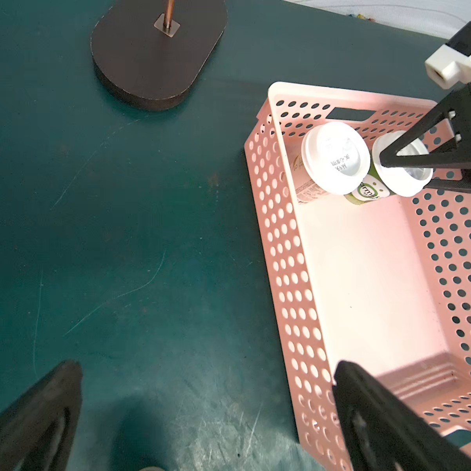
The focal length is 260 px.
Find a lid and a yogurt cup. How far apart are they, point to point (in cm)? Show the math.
Lid: pixel (334, 149), depth ~ 26.8 cm
Yogurt cup: pixel (387, 180), depth ~ 28.4 cm
Gap in the image plane ~ 7.0 cm
Depth gap = 28.4 - 26.8 = 1.6 cm
Straight-line distance = sqrt(gap in the image plane**2 + depth gap**2) = sqrt(7.0**2 + 1.6**2) = 7.2 cm
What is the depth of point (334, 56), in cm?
42.1
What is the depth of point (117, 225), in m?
0.259
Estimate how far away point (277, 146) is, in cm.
25.1
